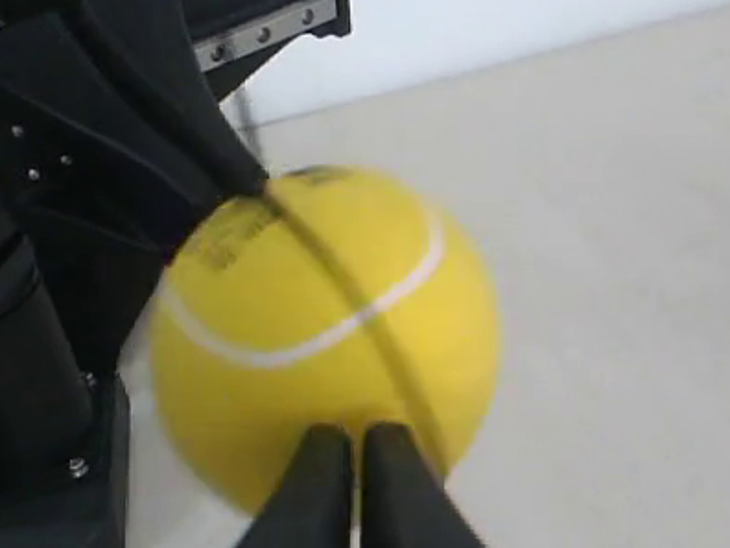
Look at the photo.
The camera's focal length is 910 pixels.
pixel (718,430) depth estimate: 41.6 centimeters
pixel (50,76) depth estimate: 19.5 centimeters
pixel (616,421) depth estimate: 43.2 centimeters
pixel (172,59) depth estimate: 19.8 centimeters
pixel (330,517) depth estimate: 9.2 centimeters
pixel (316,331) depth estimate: 12.0 centimeters
